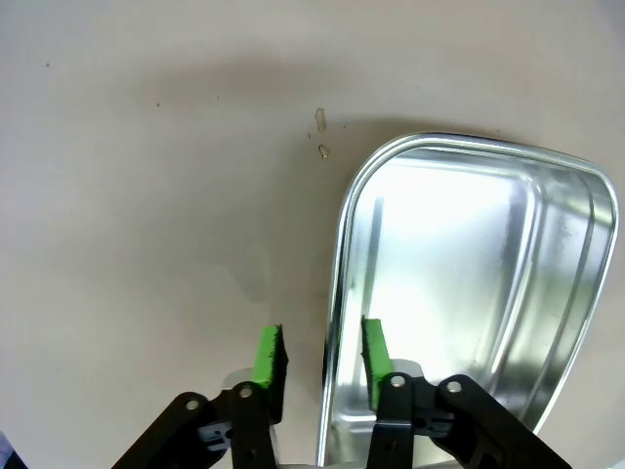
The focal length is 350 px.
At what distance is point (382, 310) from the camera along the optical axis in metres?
0.177

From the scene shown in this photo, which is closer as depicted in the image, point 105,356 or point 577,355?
point 105,356

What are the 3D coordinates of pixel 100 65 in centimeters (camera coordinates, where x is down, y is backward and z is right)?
(-8.2, -13.2, -10.0)

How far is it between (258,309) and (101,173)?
10.4 centimetres

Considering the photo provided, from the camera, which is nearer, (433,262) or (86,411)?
(433,262)

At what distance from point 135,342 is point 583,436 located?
16.82 inches

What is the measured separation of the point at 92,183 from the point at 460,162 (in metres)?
0.178

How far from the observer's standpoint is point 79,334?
0.176 m

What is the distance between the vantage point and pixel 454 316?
7.12 inches

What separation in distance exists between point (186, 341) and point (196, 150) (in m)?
0.102

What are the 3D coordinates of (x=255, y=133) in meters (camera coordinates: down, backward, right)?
(-0.046, -0.148, -0.025)

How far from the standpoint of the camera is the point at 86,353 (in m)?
0.181

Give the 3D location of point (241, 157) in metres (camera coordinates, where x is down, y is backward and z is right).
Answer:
(-0.036, -0.152, -0.031)

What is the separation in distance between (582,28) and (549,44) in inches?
1.39

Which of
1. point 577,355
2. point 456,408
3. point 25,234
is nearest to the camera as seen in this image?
point 456,408

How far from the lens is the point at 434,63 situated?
142 mm

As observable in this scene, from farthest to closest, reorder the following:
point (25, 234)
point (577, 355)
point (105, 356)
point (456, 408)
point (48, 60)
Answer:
1. point (577, 355)
2. point (105, 356)
3. point (25, 234)
4. point (48, 60)
5. point (456, 408)

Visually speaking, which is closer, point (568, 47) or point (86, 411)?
point (568, 47)

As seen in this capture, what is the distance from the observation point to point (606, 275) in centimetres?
18.8

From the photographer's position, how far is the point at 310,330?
0.182m

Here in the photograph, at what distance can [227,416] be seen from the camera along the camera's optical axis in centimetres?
9.5

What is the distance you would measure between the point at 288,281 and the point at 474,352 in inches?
4.65

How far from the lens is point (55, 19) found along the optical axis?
120 mm
